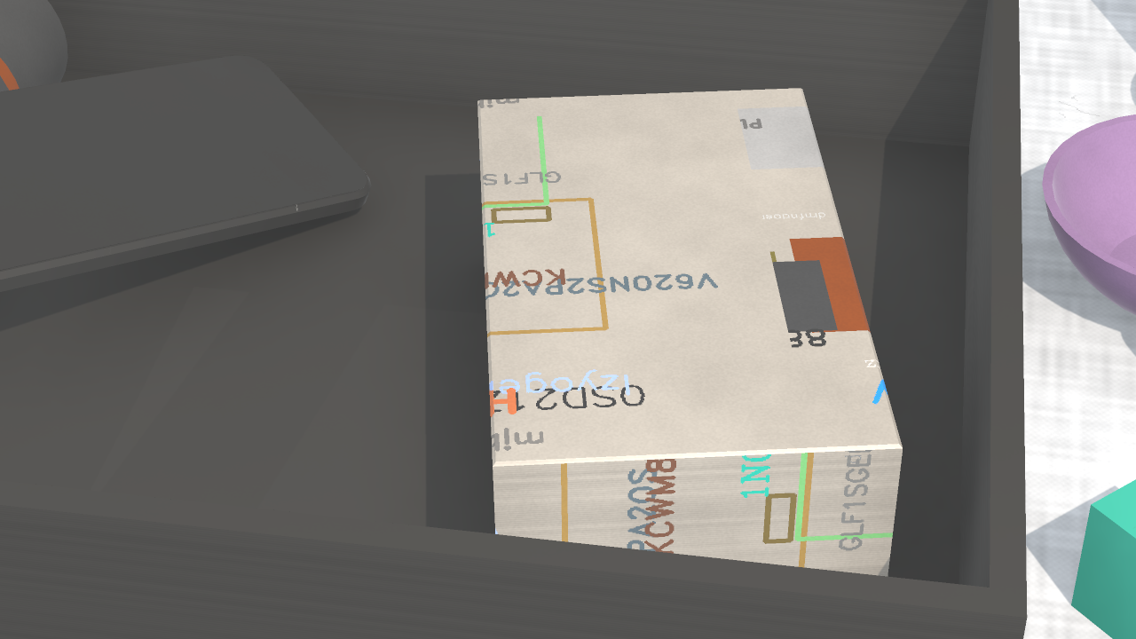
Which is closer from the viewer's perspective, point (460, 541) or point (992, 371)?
point (460, 541)

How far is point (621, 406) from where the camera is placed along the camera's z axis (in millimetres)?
504

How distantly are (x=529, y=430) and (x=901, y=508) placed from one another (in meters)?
0.12

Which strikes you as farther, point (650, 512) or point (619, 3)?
point (619, 3)

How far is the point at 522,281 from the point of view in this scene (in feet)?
1.79

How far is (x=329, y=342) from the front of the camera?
2.039ft

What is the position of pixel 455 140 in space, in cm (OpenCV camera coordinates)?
(-3.8, -6.1, 70.9)

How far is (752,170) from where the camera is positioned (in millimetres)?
585

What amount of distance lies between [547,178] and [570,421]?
10.5cm

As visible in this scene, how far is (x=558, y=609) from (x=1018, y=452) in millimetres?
111

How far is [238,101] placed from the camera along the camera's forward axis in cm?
67.4

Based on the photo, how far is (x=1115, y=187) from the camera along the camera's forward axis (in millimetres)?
661

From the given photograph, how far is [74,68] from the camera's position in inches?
29.29

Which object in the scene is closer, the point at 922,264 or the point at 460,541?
the point at 460,541

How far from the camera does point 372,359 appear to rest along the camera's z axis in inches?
24.19

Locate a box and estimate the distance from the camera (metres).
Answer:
[680, 333], 0.527 metres

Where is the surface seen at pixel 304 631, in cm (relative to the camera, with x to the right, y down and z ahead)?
(-5.9, 7.0, 46.9)

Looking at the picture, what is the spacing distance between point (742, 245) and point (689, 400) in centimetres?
6.7
